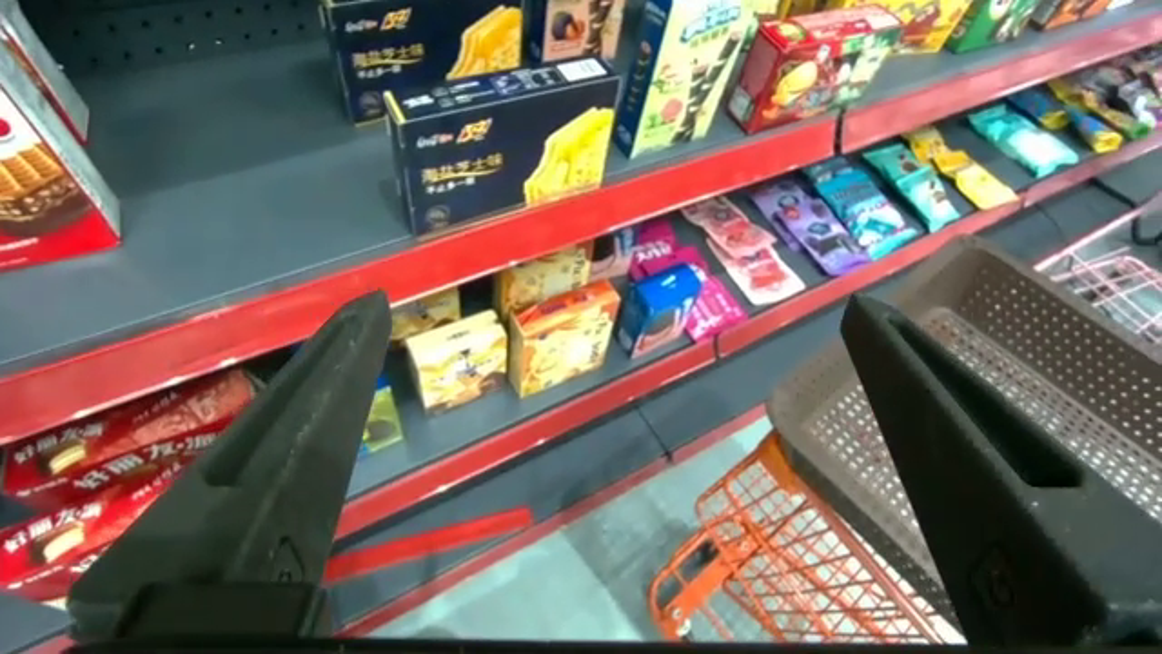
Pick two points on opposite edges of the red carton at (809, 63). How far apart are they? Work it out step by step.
Actual size ~ 15.4 cm
Endpoints: (738, 83), (897, 39)
Size in the image = sqrt((897 - 738)**2 + (83 - 39)**2) = 165 px
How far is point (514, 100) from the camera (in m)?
0.376
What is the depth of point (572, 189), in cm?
47.0
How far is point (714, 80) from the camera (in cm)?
47.8
